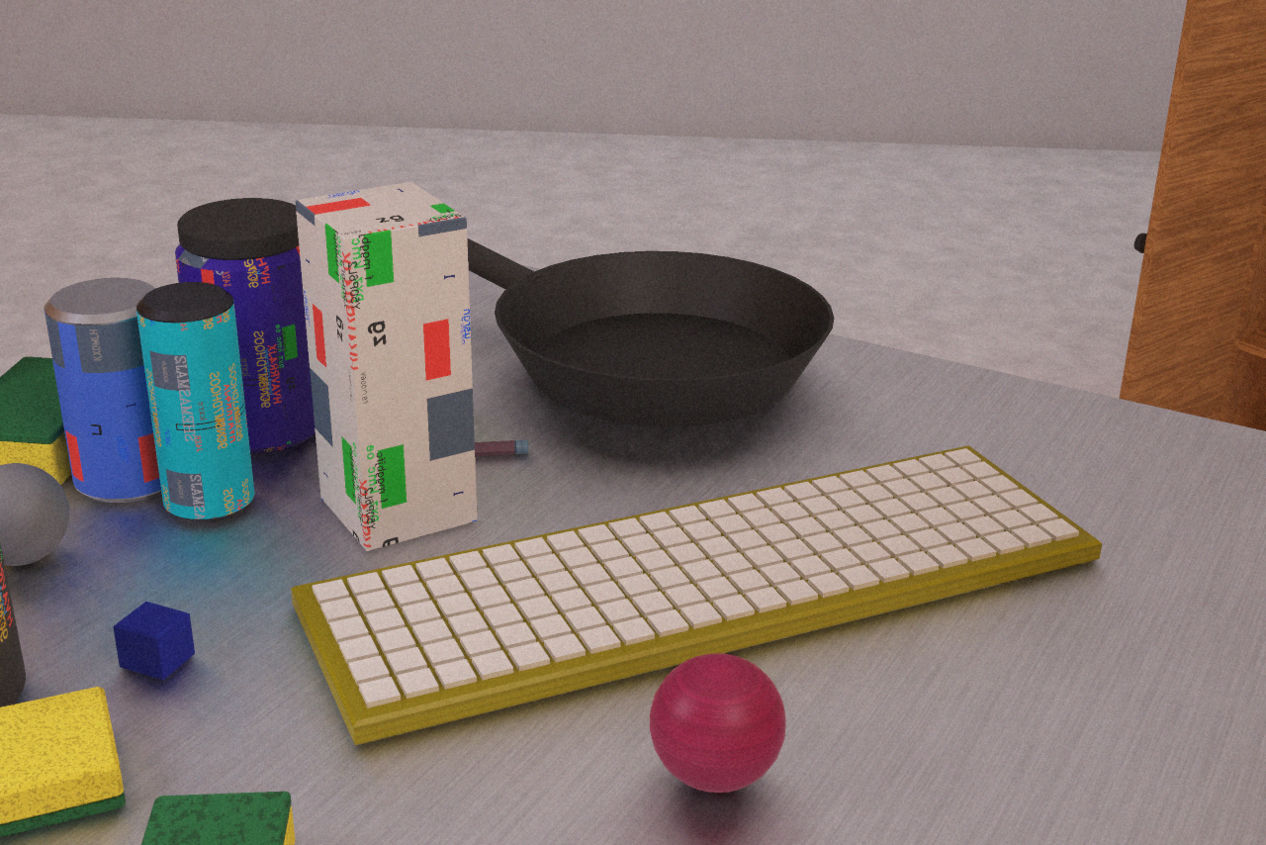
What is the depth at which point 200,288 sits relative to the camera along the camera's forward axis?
88.0 centimetres

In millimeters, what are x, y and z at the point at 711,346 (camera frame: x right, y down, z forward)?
(58, -56, 1141)

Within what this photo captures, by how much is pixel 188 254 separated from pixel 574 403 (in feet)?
0.876

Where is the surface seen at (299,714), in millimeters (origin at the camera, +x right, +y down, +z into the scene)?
(-161, 141, 747)

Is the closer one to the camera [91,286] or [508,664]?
[508,664]

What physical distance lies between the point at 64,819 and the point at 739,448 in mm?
483

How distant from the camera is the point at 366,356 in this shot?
0.832 m

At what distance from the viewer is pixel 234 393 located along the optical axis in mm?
886

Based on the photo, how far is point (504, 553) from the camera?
2.791ft

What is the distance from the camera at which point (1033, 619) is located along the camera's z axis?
830mm

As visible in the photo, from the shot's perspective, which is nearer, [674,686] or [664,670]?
[674,686]

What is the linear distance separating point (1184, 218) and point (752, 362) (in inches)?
46.05

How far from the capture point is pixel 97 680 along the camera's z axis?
77.0 centimetres

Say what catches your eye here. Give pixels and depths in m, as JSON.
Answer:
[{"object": "block", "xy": [154, 640], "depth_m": 0.758}, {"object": "keyboard", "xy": [671, 587], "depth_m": 0.825}]

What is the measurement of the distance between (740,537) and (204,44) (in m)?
3.395

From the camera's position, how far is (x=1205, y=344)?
7.282ft

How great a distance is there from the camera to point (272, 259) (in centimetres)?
93.6

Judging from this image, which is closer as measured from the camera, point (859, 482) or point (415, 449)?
point (415, 449)
